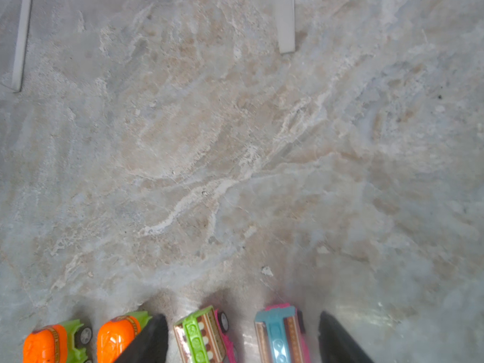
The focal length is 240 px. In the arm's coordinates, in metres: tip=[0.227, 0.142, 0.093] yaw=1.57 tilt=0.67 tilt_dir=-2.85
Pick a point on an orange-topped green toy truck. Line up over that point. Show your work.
Orange-topped green toy truck: pixel (55, 362)
Spot straight below the gripper: (265, 284)
Gap right in the image: about -0.148 m
Gap up in the image: about -0.050 m
Image right, in the arm's axes = (cos(yaw), sin(yaw)) = (cos(1.57), sin(1.57)) = (0.001, 1.000)
Image up, in the arm's axes = (-sin(yaw), cos(yaw)) = (-1.000, 0.001)
Move = gap right * image right + gap up * image up = -0.148 * (0.001, 1.000) + (-0.050) * (-1.000, 0.001) = (0.050, -0.148) m
Goal = tip + move = (0.227, 0.142) + (0.050, -0.148) = (0.277, -0.006) m
Distance to move = sqrt(0.050^2 + (-0.148)^2) = 0.156 m
Lined up before moving (within 0.02 m)? 0.156 >= 0.02, so no
